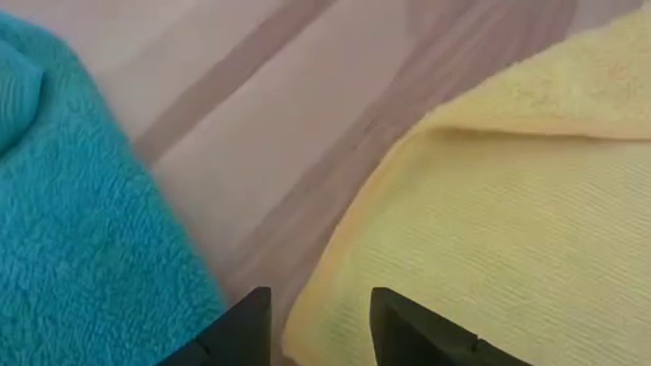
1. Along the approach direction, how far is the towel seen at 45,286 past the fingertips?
1.1 cm
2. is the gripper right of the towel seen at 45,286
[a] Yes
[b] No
a
